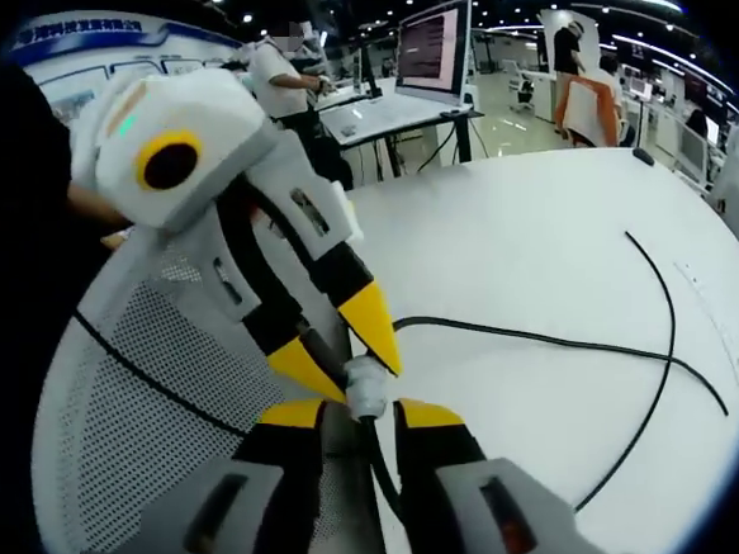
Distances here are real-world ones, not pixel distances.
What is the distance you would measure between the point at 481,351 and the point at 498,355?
2.0 centimetres

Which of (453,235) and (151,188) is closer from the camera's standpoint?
(151,188)

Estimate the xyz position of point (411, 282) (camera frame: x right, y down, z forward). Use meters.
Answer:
(0.054, 0.006, 0.345)

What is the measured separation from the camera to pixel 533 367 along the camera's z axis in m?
0.224

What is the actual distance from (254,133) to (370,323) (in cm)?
9.7

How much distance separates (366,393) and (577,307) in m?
0.290

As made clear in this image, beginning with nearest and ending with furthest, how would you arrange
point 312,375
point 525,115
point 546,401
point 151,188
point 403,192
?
point 151,188 < point 312,375 < point 546,401 < point 403,192 < point 525,115

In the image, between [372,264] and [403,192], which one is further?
[403,192]

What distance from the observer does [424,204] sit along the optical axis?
466 mm

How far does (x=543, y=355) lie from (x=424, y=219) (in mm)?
286

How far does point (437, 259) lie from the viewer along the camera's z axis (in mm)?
364

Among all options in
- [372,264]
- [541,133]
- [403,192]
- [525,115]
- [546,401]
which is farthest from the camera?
[525,115]

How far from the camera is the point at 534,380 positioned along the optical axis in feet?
0.702

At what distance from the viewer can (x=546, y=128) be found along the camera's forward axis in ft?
8.391

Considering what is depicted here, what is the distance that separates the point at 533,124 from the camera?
8.875ft

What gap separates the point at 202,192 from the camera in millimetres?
99

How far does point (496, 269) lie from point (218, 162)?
12.96 inches

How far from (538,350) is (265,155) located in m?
0.291

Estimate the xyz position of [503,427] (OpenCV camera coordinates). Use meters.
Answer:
(0.123, 0.136, 0.193)

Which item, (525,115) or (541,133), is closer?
(541,133)

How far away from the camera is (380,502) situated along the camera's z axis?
0.556 ft

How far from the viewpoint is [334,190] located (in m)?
0.114

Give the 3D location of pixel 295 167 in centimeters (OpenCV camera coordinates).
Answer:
(-3.4, -5.0, 11.3)
